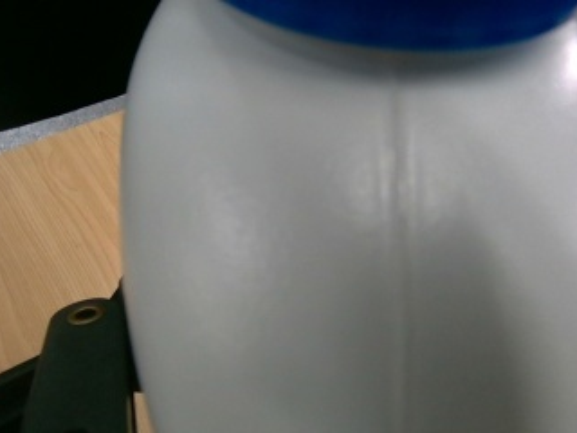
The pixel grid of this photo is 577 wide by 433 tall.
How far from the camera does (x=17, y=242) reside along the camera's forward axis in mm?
367

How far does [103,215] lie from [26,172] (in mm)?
118

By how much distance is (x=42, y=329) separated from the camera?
12.43 inches

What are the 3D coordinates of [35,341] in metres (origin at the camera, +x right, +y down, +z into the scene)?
(-0.207, 0.102, 0.309)

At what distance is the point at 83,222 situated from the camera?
0.39m

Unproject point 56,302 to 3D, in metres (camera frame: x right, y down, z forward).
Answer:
(-0.203, 0.075, 0.332)

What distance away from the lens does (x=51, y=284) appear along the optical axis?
1.126 ft

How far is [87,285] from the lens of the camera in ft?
1.13

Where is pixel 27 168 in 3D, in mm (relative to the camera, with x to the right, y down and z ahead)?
(-295, -54, 429)

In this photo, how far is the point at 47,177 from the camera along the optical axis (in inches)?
16.68

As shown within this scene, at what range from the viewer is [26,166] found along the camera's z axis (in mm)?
431

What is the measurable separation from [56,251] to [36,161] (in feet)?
0.46

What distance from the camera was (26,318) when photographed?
32.0cm

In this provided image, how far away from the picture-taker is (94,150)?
45.6 cm
